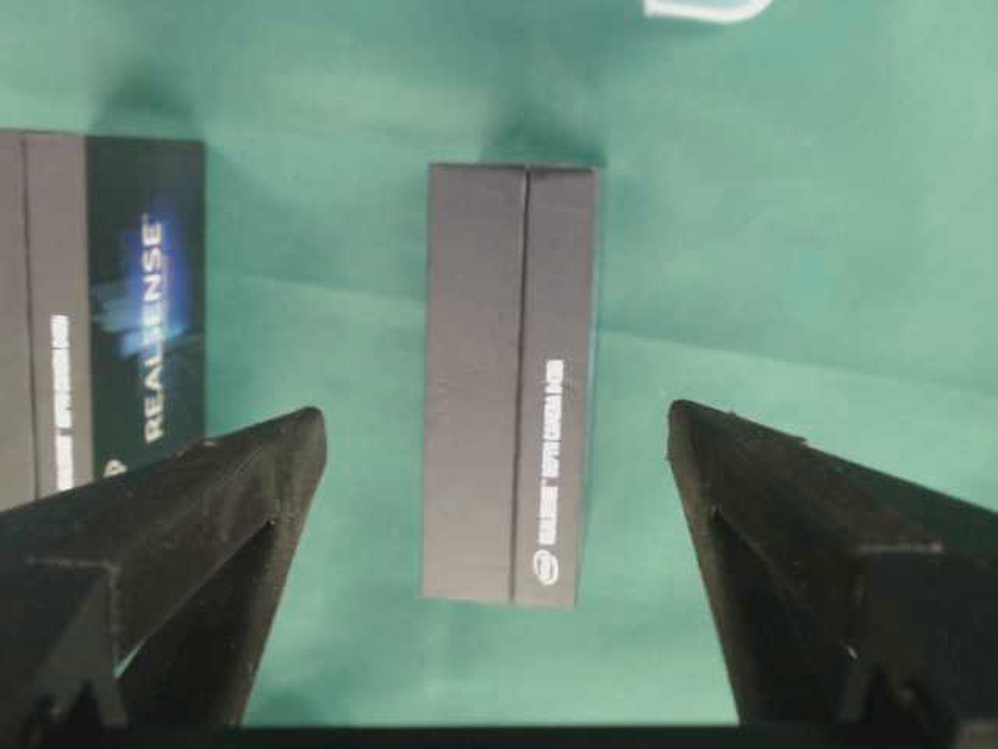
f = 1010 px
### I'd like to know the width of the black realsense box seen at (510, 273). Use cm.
5.1 cm.

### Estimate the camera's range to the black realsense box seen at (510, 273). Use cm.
31.1 cm.

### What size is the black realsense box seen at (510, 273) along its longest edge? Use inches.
5.5 in.

